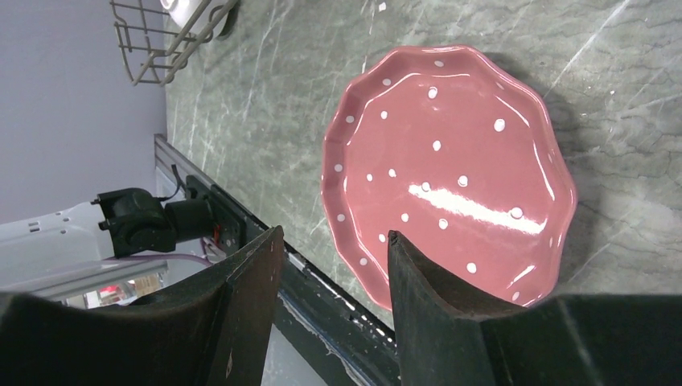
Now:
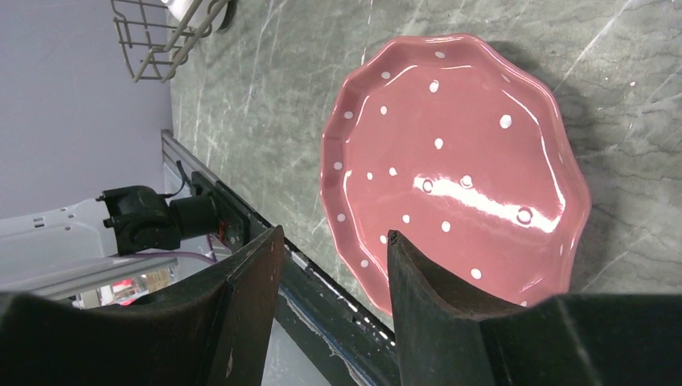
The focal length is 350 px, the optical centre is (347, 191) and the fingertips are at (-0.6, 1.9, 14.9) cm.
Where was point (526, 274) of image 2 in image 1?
[518, 267]
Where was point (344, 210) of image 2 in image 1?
[344, 210]
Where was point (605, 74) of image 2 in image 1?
[589, 83]
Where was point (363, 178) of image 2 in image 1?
[363, 179]
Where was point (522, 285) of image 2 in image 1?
[514, 276]
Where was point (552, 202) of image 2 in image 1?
[542, 199]
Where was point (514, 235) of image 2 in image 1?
[507, 230]
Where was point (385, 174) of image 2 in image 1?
[385, 176]
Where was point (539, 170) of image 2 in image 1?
[530, 170]
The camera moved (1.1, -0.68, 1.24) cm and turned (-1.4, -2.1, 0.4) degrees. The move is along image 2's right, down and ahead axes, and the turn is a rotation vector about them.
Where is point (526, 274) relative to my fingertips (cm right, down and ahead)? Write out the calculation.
In image 1: (518, 267)
Lens distortion: small
Without the rotation = (518, 267) rotated by (1.4, 2.1, -0.4) degrees = (534, 258)
Disparity in y = 258 − 274 = -16 px
Pixels from centre = 258 − 191 = 67 px
Depth = (focal length × move down − pixels from centre × move ahead) / disparity = (350 × (-0.68) − 67 × 1.24) / (-16) = (-238 − 83.08) / (-16) = -321.08 / (-16) = 20.1 cm
Right of the camera = (x − centre x) × depth / focal length = (526 − 347) × 20.1 / 350 = 10.3 cm
Down from the camera = (y − centre y) × depth / focal length = (274 − 191) × 20.1 / 350 = 4.8 cm
Offset = (right, down, depth) − fingertips = (10.3, 4.8, 20.1) − (-0.6, 1.9, 14.9) = (10.9, 2.9, 5.2) cm
Would closing now pinch that exact spot? no
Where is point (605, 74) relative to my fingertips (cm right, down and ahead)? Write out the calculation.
In image 1: (589, 83)
Lens distortion: small
Without the rotation = (589, 83) rotated by (1.4, 2.1, -0.4) degrees = (610, 69)
Disparity in x = 610 − 605 = 5 px, too small to triangulate
Depth by eye ≈ 15.8 cm
Right of the camera ≈ 11.8 cm
Down from the camera ≈ -5.4 cm
Offset = (right, down, depth) − fingertips = (11.8, -5.4, 15.8) − (-0.6, 1.9, 14.9) = (12.4, -7.3, 0.9) cm
Would closing now pinch that exact spot? no
